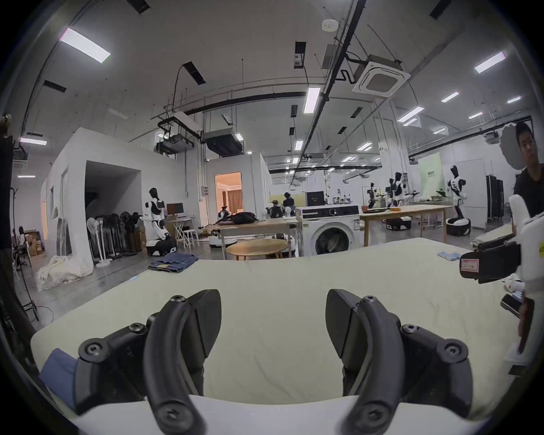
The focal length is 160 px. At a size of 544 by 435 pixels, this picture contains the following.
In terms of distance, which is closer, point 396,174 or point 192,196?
point 396,174

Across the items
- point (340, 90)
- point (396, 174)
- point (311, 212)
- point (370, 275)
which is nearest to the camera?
point (370, 275)

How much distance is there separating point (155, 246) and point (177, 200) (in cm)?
300.0

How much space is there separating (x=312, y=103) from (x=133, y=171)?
535.1 centimetres

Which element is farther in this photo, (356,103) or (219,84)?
(356,103)

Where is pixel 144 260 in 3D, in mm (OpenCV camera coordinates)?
(-2748, 921, 2762)

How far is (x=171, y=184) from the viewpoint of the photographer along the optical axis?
5194mm

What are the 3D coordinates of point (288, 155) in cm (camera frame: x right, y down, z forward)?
(92.8, -338.4, 850.1)

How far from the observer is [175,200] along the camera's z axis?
533.1 cm

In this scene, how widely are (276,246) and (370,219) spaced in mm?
1089

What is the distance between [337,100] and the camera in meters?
5.478

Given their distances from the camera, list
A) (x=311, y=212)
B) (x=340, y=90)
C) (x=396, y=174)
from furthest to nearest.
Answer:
(x=340, y=90) > (x=396, y=174) > (x=311, y=212)

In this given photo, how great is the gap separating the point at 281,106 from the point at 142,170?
19.701ft

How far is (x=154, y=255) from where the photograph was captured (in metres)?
3.002

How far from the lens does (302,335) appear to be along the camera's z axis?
33.3cm

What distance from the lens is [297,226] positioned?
1.693 m

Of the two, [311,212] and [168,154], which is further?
[168,154]

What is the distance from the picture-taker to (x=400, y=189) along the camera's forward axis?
3.439 metres

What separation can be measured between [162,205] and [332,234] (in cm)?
357.4

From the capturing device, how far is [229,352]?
284 mm

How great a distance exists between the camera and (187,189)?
577.2 cm

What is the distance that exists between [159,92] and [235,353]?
675.2 centimetres

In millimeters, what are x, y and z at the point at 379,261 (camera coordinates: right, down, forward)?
(557, 230, 712)
